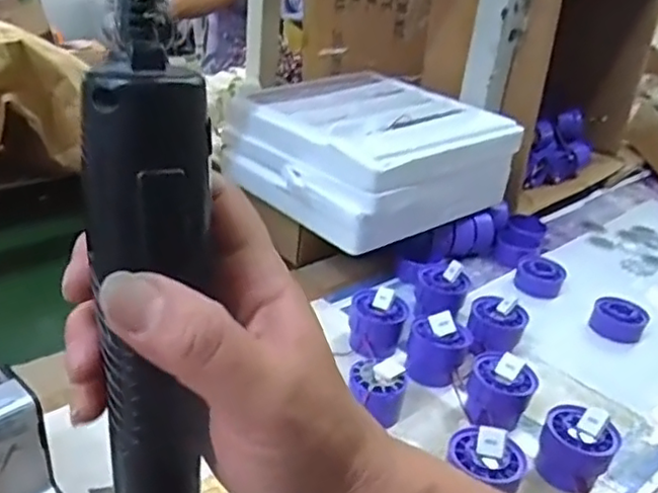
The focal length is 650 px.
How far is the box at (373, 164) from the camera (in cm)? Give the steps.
Opposite edges: (227, 111), (500, 202)
True span ≈ 35.4 cm
Span in pixels = √((500 − 227)² + (202 − 111)²) = 288 px
Depth = focal length × true span / span in pixels = 650 × 35.4 / 288 = 79.9 cm
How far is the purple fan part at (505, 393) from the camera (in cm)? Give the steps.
Opposite edges: (506, 352), (506, 430)
True span ≈ 6.8 cm
Span in pixels = 430 − 352 = 78 px
Depth = focal length × true span / span in pixels = 650 × 6.8 / 78 = 56.7 cm
